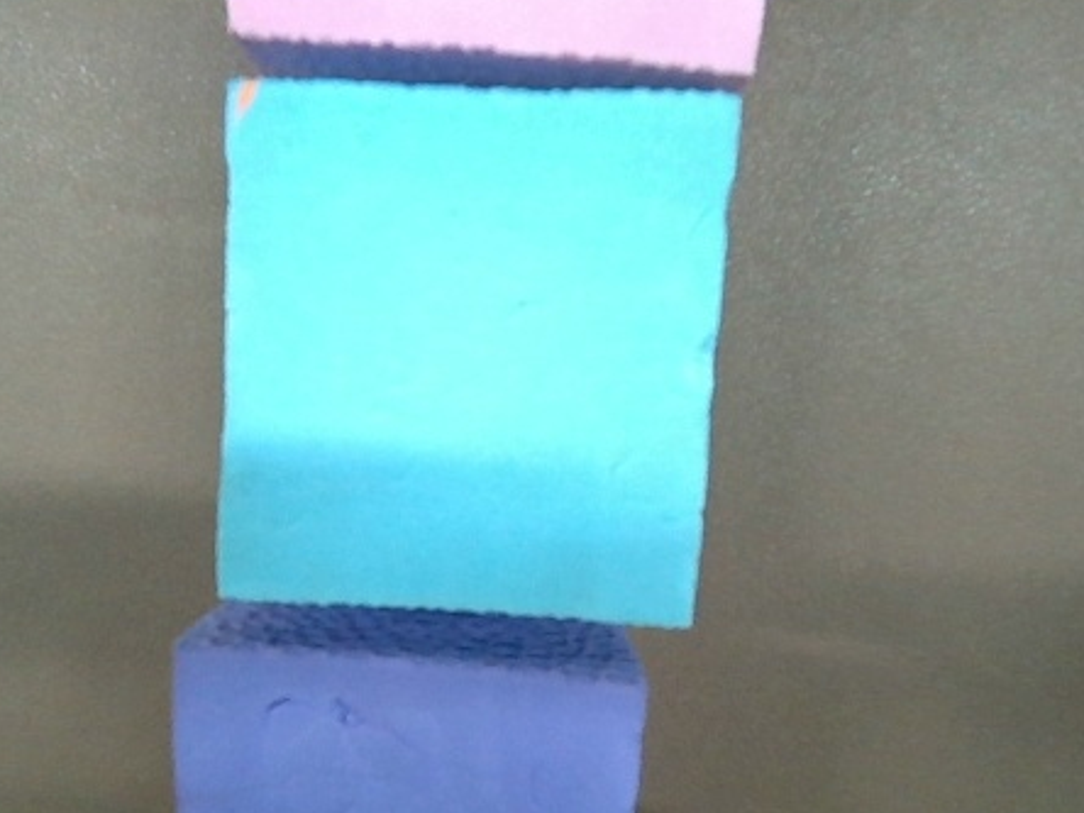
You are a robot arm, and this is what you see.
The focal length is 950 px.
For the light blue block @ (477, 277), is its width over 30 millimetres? Yes
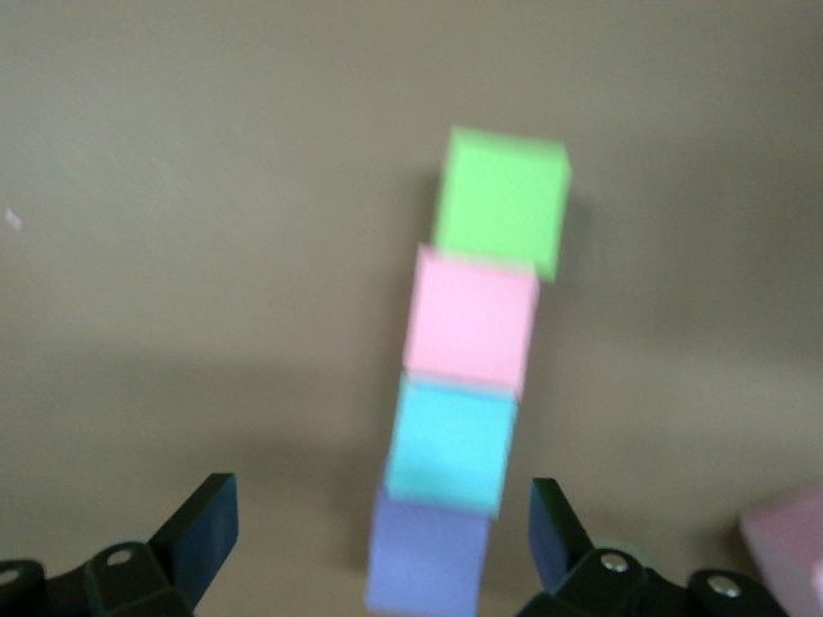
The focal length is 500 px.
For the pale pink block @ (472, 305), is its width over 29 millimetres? Yes
